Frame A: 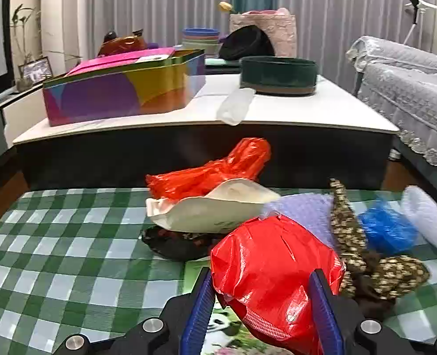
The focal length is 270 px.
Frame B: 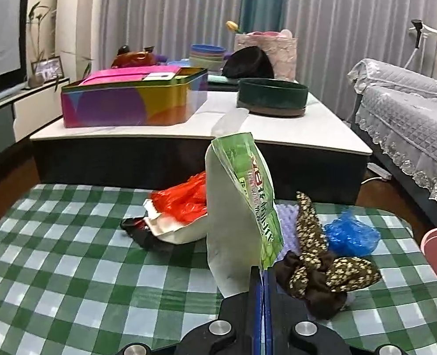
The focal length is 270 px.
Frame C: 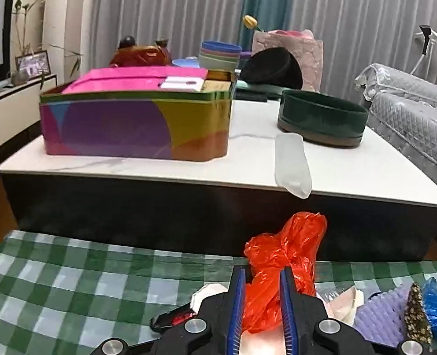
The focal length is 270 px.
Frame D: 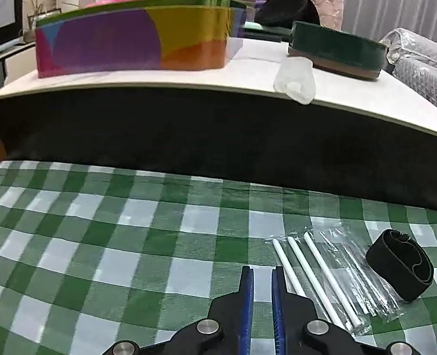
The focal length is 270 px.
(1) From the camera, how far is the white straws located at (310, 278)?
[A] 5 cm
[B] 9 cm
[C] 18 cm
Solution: C
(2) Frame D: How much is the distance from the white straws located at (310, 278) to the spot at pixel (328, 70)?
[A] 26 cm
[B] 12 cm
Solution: A
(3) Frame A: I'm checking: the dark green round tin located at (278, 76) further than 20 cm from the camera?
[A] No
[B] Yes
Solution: B
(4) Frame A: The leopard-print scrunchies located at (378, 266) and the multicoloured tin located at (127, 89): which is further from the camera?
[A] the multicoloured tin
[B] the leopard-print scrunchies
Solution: A
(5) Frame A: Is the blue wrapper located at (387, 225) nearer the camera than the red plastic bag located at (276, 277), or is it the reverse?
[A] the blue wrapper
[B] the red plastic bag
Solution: B
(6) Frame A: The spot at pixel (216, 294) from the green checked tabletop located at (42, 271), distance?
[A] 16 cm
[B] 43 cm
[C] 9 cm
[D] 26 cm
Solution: D
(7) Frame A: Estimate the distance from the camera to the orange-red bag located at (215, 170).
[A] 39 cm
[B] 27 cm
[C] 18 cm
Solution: B
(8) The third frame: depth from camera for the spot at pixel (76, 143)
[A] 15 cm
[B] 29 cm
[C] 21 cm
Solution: B
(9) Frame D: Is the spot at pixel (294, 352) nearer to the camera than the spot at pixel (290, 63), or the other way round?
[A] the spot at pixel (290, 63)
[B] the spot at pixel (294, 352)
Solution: B
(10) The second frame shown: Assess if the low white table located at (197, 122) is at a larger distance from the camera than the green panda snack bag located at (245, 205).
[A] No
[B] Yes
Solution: B
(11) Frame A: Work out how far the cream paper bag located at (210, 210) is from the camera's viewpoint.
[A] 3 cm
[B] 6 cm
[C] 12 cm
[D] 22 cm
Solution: D
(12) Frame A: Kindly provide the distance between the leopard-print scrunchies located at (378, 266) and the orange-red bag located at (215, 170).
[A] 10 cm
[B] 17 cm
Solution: B
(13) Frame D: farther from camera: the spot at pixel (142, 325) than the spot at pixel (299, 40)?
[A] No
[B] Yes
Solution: A
